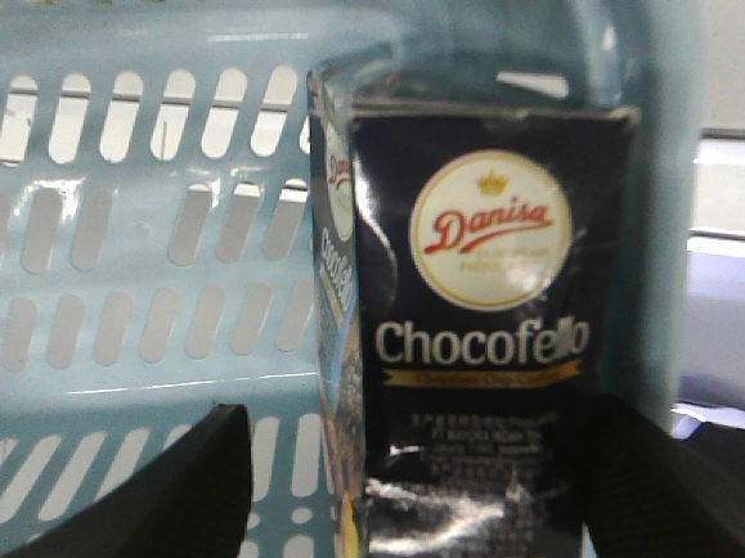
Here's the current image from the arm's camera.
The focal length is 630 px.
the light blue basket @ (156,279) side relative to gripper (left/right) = left
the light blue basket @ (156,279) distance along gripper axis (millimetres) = 137
